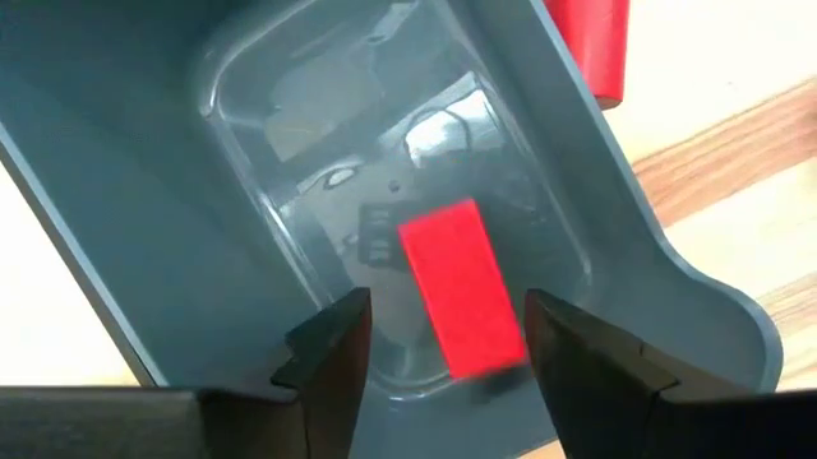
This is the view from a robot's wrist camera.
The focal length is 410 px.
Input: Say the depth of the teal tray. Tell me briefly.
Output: Approximately 14.3 cm.
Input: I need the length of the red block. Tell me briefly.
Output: About 6.2 cm.
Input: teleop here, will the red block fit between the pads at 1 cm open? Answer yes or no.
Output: no
